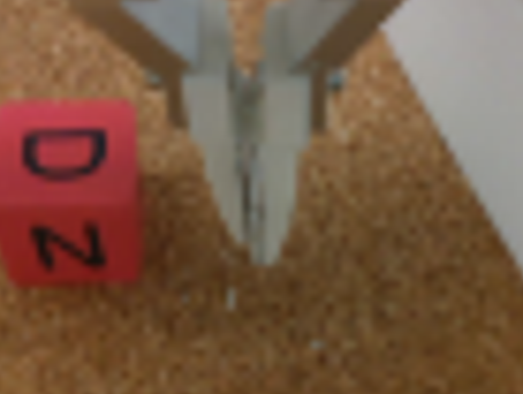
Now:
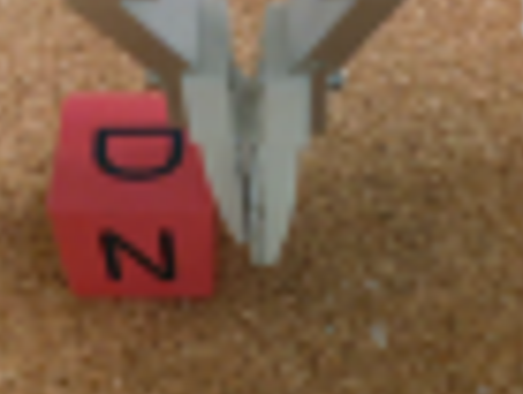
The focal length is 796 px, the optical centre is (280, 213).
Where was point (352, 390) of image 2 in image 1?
[205, 347]
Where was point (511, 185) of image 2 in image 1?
[358, 163]
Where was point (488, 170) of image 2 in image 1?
[339, 150]
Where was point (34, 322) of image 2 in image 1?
out of view
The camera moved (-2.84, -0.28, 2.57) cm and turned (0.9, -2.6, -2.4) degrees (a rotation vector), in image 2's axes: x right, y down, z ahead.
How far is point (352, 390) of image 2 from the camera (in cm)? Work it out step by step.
Match in image 1: (205, 347)
Lens distortion: small
Corrected for the turn = (205, 347) rotated by (-0.9, 2.6, 2.4) degrees = (235, 357)
Shift in x = 235 - 352 = -117 px
Pixels from centre = 235 - 280 = -45 px
Depth = (focal length * move right - pixels from centre * move ahead) / shift = (796 * (-2.84) - (-45) * 2.57) / (-117) = (-2260.64 - (-115.65)) / (-117) = -2144.99 / (-117) = 18.3 cm
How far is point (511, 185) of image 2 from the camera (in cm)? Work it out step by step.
Match in image 1: (358, 163)
Lens distortion: small
Corrected for the turn = (358, 163) rotated by (-0.9, 2.6, 2.4) degrees = (396, 179)
Shift in x = 396 - 511 = -115 px
Pixels from centre = 396 - 280 = 116 px
Depth = (focal length * move right - pixels from centre * move ahead) / shift = (796 * (-2.84) - 116 * 2.57) / (-115) = (-2260.64 - 298.12) / (-115) = -2558.76 / (-115) = 22.3 cm
